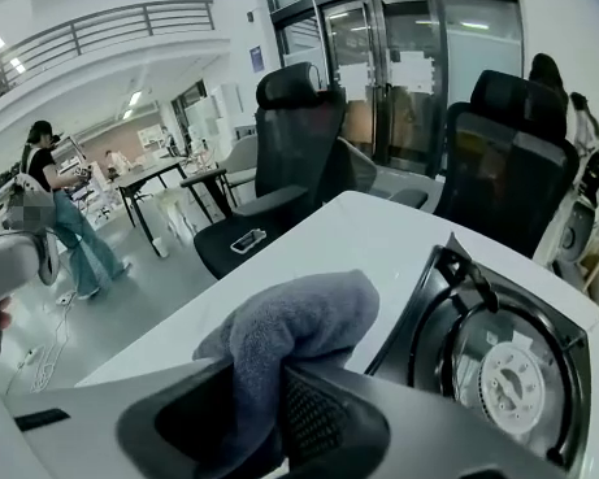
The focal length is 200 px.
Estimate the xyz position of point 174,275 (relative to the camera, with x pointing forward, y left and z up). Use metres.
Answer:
(1.406, 1.034, -0.291)

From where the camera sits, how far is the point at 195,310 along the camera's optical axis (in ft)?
0.79

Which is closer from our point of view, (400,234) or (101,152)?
(400,234)

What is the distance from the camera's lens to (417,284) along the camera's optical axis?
0.537 feet

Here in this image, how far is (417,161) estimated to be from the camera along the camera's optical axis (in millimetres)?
2662

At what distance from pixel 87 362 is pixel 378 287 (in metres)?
1.80

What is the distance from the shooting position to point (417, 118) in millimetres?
2349

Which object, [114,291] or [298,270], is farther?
[114,291]

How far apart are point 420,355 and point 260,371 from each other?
4.34 inches

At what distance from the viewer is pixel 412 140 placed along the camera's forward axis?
8.408 ft

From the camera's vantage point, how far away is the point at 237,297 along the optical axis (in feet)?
0.86

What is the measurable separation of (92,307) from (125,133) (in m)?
5.04

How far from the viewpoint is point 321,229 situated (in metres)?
0.39

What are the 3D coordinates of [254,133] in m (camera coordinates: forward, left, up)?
(3.818, 0.868, 2.243)

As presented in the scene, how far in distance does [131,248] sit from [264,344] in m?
2.58

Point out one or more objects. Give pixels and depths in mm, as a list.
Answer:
- bunched grey cloth (298, 326): 89 mm

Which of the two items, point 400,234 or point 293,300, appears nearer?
point 293,300

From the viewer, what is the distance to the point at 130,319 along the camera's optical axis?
40.84 inches
